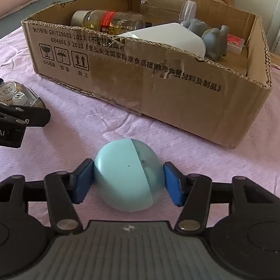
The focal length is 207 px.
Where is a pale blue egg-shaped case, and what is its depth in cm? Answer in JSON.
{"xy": [127, 176], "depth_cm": 12.0}
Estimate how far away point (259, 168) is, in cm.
16.6
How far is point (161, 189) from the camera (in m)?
0.125
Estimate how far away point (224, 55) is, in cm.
25.7
